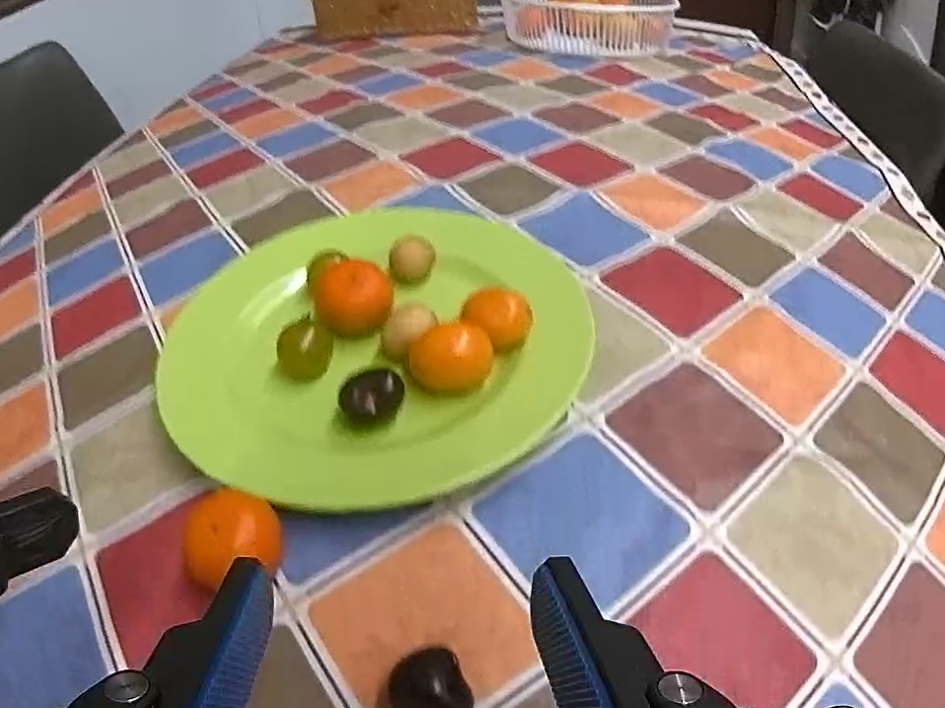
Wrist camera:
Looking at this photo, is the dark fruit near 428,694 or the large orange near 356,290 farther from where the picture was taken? large orange
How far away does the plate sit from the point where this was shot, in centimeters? 27.3
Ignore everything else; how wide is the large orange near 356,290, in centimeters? 4.1
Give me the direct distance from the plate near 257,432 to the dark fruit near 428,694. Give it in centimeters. 14.6
